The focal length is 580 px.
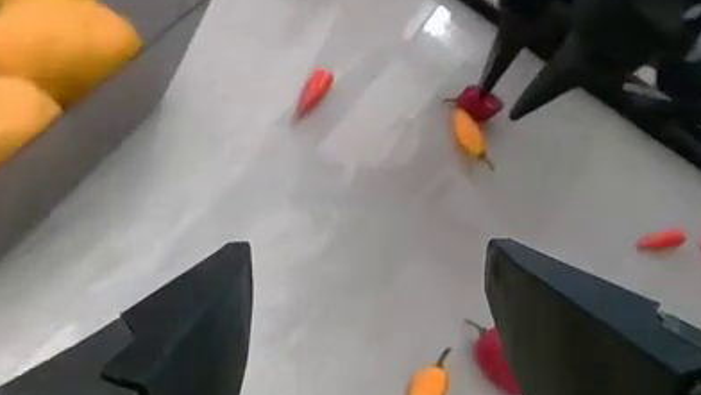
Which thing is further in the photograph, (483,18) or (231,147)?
(483,18)

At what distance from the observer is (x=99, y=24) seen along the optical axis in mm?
266

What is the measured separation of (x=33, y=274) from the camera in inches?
9.45

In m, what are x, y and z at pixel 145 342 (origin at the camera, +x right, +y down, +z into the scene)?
(-0.024, 0.017, 0.066)

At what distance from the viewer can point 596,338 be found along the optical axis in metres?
0.074

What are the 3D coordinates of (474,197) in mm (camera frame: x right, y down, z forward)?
(86, -1, 411)

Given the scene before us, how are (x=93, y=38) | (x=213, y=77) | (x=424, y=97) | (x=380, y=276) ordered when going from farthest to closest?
1. (x=424, y=97)
2. (x=213, y=77)
3. (x=380, y=276)
4. (x=93, y=38)

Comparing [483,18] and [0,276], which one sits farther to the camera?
[483,18]

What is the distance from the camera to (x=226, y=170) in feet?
1.058

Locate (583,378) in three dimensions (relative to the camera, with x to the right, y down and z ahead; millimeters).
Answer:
(30, 23, 77)

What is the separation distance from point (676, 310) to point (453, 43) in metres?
0.281

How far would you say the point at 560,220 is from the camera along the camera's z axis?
0.441 m

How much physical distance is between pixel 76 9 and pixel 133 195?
9.4 centimetres

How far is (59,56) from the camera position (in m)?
0.249

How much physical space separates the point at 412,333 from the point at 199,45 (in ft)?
0.741

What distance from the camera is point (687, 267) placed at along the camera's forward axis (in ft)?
1.580

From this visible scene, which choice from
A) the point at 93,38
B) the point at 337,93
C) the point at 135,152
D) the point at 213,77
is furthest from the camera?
the point at 337,93

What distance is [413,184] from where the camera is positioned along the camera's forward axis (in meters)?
0.388

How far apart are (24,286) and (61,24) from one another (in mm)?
119

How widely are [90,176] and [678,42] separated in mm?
304

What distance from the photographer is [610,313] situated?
0.077 metres

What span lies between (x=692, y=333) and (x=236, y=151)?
0.288 metres

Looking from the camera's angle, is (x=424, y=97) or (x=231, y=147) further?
(x=424, y=97)
